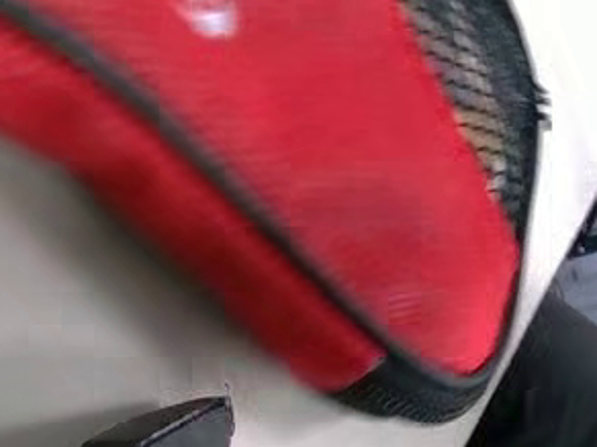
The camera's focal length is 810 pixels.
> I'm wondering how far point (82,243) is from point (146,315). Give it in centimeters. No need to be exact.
roughly 1 cm
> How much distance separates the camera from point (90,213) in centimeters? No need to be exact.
Its depth is about 10 cm.
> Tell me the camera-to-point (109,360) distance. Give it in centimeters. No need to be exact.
10 cm or so.
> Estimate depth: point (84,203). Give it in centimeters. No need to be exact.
Roughly 10 cm.
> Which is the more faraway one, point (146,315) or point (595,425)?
That's point (595,425).
